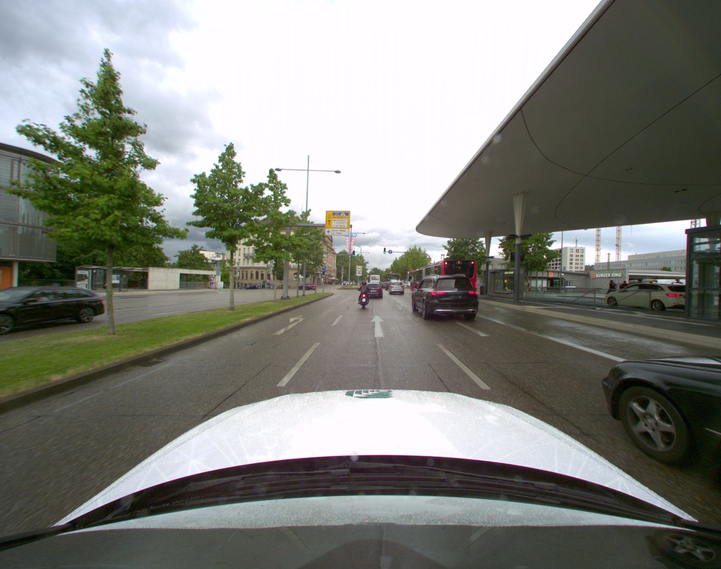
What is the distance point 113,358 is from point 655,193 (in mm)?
26512

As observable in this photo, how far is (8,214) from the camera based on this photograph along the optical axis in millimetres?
27511

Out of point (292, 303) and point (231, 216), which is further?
point (292, 303)

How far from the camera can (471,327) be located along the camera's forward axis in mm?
9484

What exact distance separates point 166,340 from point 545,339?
31.1 feet

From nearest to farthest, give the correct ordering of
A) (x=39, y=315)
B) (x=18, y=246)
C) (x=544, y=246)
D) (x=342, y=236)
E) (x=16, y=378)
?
(x=16, y=378)
(x=39, y=315)
(x=342, y=236)
(x=18, y=246)
(x=544, y=246)

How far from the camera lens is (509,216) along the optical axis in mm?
24485

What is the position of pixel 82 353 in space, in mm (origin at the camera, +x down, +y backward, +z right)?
(1343, -5727, -5443)

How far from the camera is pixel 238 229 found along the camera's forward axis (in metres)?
14.0

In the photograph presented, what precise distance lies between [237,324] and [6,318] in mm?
6942

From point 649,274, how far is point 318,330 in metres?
59.4

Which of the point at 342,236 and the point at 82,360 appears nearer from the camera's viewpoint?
the point at 82,360

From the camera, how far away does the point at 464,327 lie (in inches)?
376

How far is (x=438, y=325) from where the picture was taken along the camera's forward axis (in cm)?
1003

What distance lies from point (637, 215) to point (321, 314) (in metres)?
26.4

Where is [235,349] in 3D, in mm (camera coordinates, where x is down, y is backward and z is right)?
(1488, -6742, -2905)

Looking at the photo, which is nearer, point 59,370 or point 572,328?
point 59,370

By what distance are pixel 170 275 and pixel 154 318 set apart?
32.9 meters

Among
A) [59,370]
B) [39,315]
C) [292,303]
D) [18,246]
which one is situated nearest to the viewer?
[59,370]

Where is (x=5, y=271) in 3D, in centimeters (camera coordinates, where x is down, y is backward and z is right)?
(-138, -3054, -3705)

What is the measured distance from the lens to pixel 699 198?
17845 mm

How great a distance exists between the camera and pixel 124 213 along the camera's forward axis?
24.9ft

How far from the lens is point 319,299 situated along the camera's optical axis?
24.1 m
